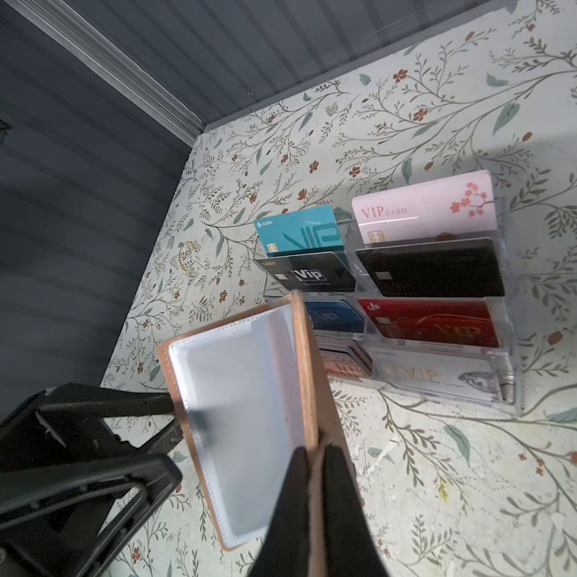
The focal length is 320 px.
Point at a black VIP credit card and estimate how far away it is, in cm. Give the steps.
Location: (450, 267)
Opposite edges: (370, 274), (498, 267)
Apparent size = √((498 − 370)² + (274 − 267)²) = 128 px
True size ≈ 8.3 cm
Distance = focal length × true size / apparent size = 320 × 8.3 / 128 = 20.8 cm
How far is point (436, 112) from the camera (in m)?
0.347
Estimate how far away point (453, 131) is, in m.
0.325
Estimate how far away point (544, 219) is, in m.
0.250
